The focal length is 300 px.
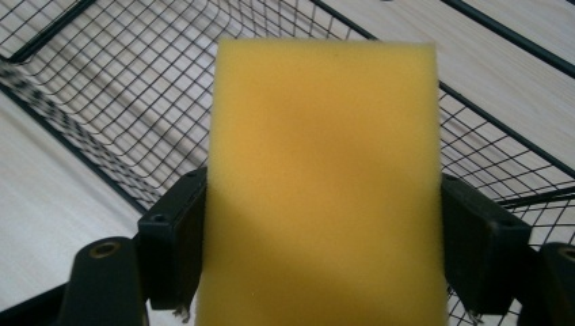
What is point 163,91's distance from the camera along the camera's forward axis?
23.4 centimetres

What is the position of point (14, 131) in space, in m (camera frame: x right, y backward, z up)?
(-0.209, -0.224, 0.024)

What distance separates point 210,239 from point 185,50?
207 millimetres

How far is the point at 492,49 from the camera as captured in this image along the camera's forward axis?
0.244 metres

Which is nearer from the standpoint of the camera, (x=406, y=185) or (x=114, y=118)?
(x=406, y=185)

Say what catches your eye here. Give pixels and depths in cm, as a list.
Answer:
- yellow rectangular foam sponge (323,184): 8.2 cm

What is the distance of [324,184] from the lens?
82mm

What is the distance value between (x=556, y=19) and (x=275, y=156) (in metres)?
0.313

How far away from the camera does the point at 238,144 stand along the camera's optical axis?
8.3 cm

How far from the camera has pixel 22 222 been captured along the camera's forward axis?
0.683 ft

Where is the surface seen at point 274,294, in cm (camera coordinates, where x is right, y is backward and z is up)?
(-0.3, -7.8, -3.5)

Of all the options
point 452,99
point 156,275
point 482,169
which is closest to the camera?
point 156,275

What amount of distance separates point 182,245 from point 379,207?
0.169 feet

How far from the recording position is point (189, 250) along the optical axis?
0.071 metres

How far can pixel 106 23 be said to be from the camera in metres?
0.246

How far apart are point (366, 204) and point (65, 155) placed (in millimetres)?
235

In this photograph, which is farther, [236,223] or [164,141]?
[164,141]

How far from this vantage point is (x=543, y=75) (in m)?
0.240
